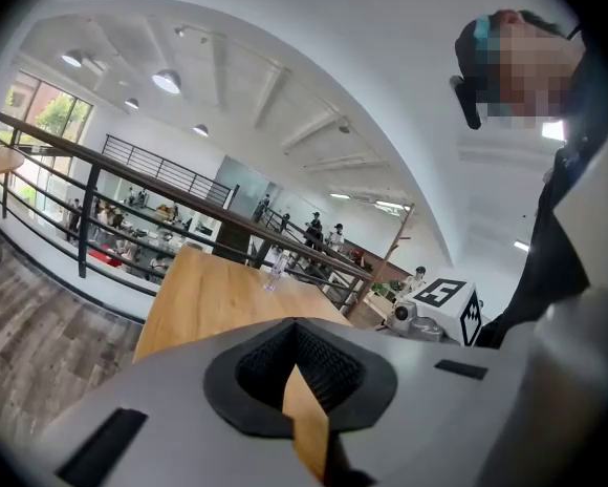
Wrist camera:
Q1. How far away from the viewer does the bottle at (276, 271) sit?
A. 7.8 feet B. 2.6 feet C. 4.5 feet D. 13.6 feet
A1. B

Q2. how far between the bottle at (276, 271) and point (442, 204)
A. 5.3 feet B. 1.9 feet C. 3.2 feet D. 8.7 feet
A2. D

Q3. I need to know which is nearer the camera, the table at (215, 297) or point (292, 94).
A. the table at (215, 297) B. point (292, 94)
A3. A

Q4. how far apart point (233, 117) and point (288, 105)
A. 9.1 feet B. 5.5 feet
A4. A

